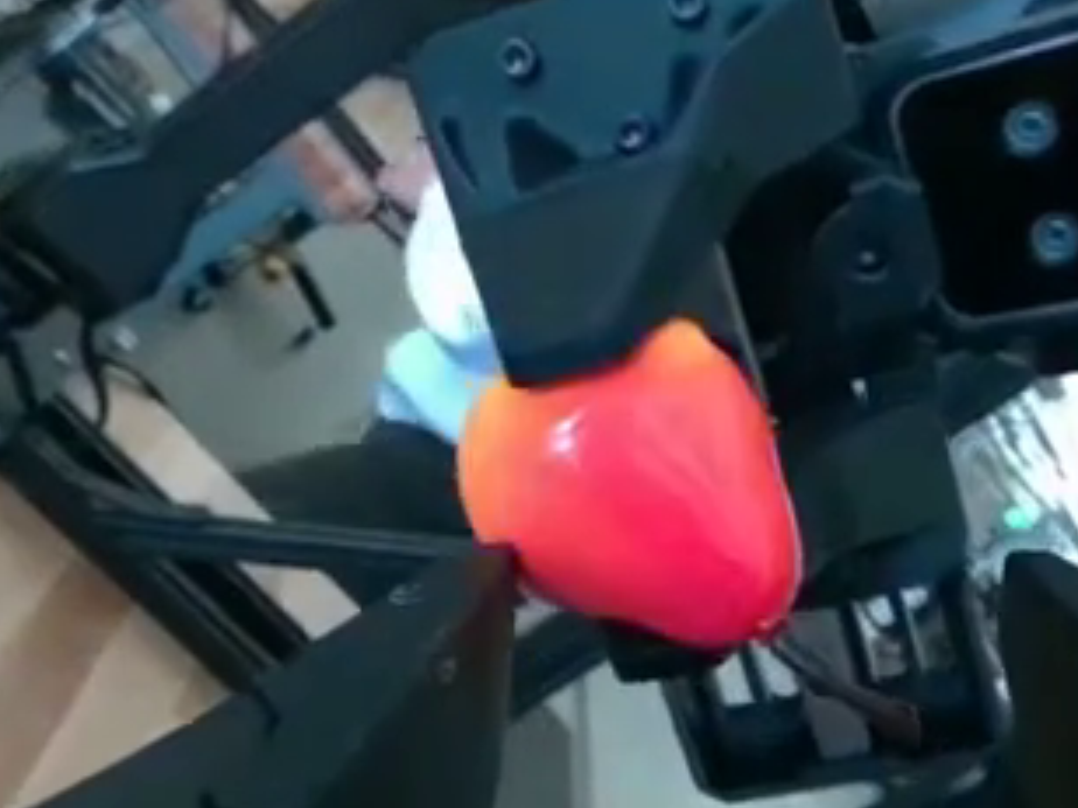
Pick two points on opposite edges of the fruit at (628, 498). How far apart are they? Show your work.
Physical span ≈ 2.8 cm
Opposite edges: (586, 376), (680, 647)
Span in the image = √((680 − 586)² + (647 − 376)²) = 287 px
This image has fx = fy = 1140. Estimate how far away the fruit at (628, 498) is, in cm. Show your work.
Distance = focal length × physical span / span in the image = 1140 × 2.8 / 287 = 11.1 cm
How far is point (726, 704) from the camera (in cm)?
21.4
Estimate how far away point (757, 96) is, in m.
0.150
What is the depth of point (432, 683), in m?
0.079
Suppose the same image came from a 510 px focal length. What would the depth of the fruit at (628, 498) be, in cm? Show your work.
Distance = focal length × physical span / span in the image = 510 × 2.8 / 287 = 5.0 cm
